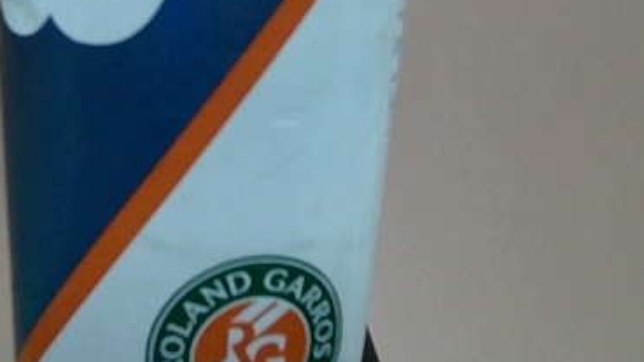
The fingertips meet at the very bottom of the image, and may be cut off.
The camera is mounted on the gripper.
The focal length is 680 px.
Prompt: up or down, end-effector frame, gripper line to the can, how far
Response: 6.7 centimetres up

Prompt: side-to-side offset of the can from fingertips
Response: 0.6 centimetres right

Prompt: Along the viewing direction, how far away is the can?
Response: 8.1 centimetres

